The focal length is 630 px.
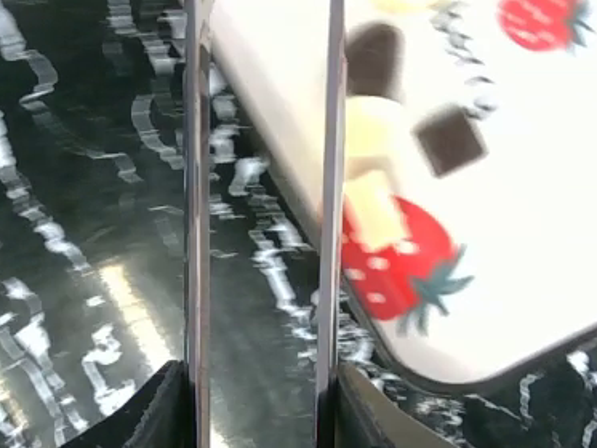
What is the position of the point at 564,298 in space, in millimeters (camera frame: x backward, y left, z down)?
(-323, -135, 38)

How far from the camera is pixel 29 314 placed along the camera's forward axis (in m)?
0.344

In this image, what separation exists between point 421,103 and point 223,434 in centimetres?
21.0

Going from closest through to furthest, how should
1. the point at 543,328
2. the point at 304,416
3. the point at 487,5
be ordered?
the point at 487,5
the point at 543,328
the point at 304,416

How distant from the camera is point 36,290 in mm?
341

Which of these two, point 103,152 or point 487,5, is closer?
point 487,5

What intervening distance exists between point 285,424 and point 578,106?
0.731ft

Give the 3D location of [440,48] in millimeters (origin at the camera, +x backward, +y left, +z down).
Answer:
(-308, -66, -81)

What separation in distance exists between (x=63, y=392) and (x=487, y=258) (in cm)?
24.8

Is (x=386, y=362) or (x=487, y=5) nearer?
(x=487, y=5)

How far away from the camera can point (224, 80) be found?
0.307 meters

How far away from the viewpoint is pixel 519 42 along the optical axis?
0.306 m

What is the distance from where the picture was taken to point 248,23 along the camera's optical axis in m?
0.307

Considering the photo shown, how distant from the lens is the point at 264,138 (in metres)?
0.307

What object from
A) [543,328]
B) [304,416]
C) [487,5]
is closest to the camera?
[487,5]

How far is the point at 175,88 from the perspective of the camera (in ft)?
1.048

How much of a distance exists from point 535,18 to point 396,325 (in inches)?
6.24

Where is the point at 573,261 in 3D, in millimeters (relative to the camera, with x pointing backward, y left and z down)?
(-321, -138, 19)

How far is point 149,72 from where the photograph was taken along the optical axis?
1.047 ft

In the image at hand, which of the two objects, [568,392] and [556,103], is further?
[568,392]

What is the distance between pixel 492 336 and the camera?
328 millimetres

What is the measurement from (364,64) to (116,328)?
0.191 metres

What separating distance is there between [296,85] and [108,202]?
11.6 centimetres
